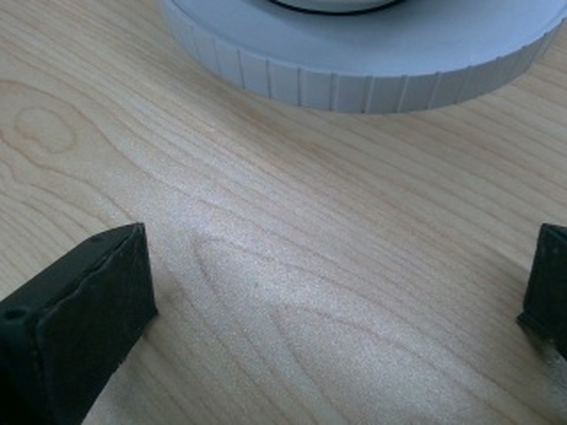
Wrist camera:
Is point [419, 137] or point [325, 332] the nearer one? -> point [325, 332]
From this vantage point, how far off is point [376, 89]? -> about 11 cm
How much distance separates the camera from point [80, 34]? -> about 14 cm
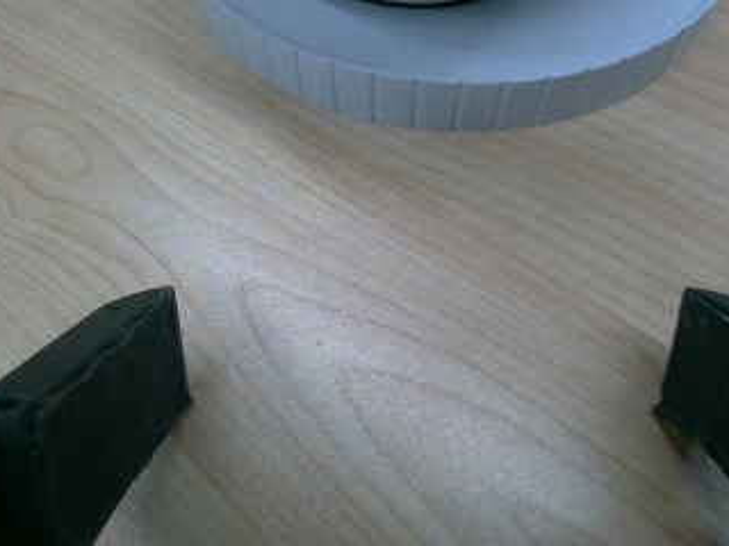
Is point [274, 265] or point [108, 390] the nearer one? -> point [108, 390]
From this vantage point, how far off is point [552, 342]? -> about 10 cm
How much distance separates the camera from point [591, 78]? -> about 12 cm
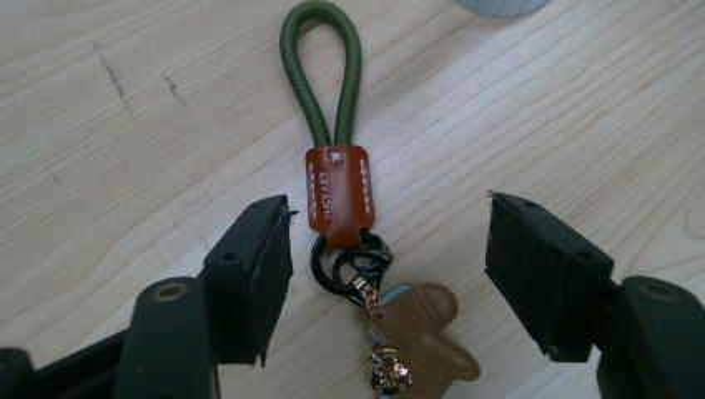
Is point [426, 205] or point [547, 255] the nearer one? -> point [547, 255]
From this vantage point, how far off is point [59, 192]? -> about 15 cm
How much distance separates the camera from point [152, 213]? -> about 15 cm
